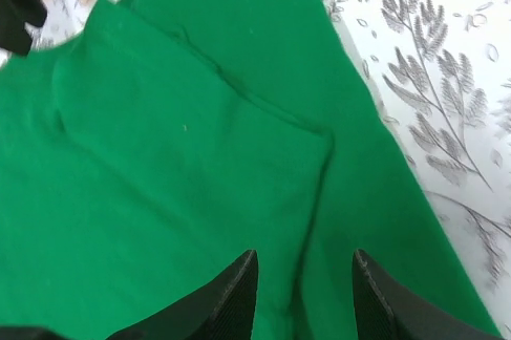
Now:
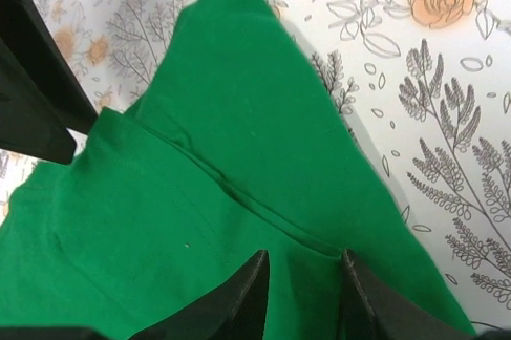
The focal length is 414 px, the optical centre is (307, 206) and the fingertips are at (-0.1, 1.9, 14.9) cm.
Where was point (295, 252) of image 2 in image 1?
[286, 132]
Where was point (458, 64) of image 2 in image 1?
out of view
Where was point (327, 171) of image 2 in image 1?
[317, 68]
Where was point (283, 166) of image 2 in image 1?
[278, 62]
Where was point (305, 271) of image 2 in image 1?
[294, 148]
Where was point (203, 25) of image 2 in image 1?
out of view
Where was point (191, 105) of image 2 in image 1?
[191, 0]
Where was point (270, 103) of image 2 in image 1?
[268, 5]
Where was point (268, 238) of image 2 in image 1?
[262, 123]
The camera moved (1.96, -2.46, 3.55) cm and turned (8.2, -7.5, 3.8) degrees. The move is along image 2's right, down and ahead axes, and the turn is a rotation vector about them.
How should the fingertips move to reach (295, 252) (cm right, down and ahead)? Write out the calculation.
Match in image 1: (286, 132)
Lens distortion: small
Without the rotation = (286, 132) rotated by (-8.2, 7.5, -3.8) degrees = (337, 192)
Shift in y = 192 − 252 = -60 px
Pixels from centre = 192 − 206 = -14 px
Depth = (focal length × move down − pixels from centre × move ahead) ÷ shift = (414 × (-2.46) − (-14) × 3.55) ÷ (-60) = (-1018.44 − (-49.7)) ÷ (-60) = -968.74 ÷ (-60) = 16.1 cm
Right of the camera = (x − centre x) × depth ÷ focal length = (295 − 307) × 16.1 ÷ 414 = -0.5 cm
Down from the camera = (y − centre y) × depth ÷ focal length = (252 − 206) × 16.1 ÷ 414 = 1.8 cm
Offset = (right, down, depth) − fingertips = (-0.5, 1.8, 16.1) − (-0.1, 1.9, 14.9) = (-0.4, -0.1, 1.2) cm
Between the fingers? maybe
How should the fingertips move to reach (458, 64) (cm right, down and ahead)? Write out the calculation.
Match in image 1: out of view, so can't triangulate
Depth ≈ 16.1 cm
Right of the camera = (x − centre x) × depth ÷ focal length = (458 − 307) × 16.1 ÷ 414 = 5.9 cm
Down from the camera = (y − centre y) × depth ÷ focal length = (64 − 206) × 16.1 ÷ 414 = -5.5 cm
Offset = (right, down, depth) − fingertips = (5.9, -5.5, 16.1) − (-0.1, 1.9, 14.9) = (6.0, -7.4, 1.2) cm
Between the fingers? no
